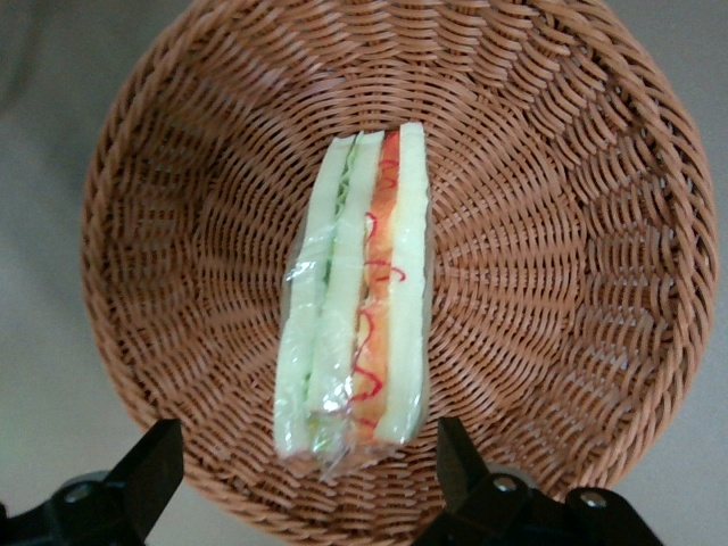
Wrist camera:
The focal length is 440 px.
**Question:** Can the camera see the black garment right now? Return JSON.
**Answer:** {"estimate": false}

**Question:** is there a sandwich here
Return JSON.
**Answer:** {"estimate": true}

